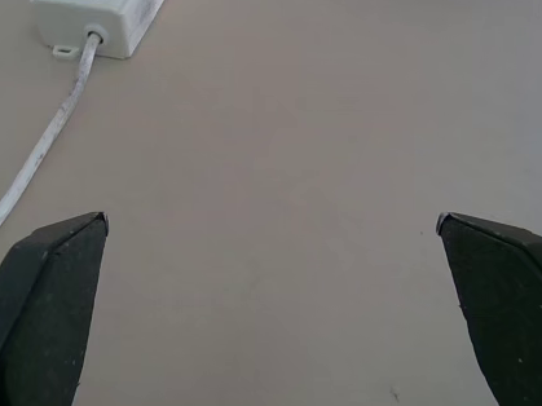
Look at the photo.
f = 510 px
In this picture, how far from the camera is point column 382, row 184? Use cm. It's roughly 25.1 cm from the lens.
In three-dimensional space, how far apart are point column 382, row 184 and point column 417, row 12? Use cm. 14.7 cm or so.
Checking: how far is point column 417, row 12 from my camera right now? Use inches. It's 13.1 in away.
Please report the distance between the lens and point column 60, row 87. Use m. 0.276 m or so.
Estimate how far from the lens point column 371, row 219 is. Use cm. Depth: 23.8 cm.
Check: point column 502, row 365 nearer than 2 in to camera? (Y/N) N
